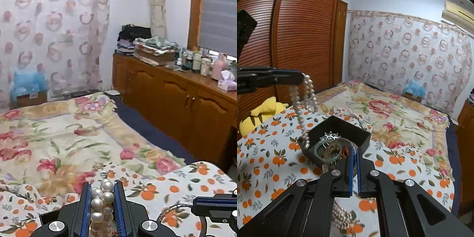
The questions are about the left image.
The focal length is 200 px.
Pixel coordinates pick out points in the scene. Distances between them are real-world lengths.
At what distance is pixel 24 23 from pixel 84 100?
1026mm

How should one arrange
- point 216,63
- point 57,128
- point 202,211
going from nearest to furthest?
point 202,211 → point 57,128 → point 216,63

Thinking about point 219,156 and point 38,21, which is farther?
point 38,21

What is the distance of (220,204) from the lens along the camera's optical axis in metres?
0.16

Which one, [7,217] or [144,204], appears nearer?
[144,204]

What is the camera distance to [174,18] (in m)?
1.89

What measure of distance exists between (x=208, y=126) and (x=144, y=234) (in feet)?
4.80

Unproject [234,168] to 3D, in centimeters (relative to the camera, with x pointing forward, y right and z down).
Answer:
(139.6, 97.2, 38.5)

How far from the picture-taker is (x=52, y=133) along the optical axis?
104.9 centimetres

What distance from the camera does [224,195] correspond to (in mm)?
177

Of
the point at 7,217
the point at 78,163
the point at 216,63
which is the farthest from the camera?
the point at 216,63

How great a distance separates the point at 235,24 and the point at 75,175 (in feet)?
5.80

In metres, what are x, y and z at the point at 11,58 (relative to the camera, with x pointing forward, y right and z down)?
(1.666, -1.022, -0.606)

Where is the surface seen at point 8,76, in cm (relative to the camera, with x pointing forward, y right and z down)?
(171.5, -106.9, -44.3)

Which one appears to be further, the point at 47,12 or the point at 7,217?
the point at 47,12

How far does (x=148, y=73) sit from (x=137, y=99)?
0.34m

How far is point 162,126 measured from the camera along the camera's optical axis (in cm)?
182.1

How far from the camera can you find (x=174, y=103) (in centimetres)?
163.5

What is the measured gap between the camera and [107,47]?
2181 mm

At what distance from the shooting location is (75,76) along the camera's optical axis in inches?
81.30

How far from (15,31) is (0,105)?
758 mm

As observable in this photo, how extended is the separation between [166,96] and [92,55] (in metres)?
0.93

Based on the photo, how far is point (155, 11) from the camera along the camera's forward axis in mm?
1899
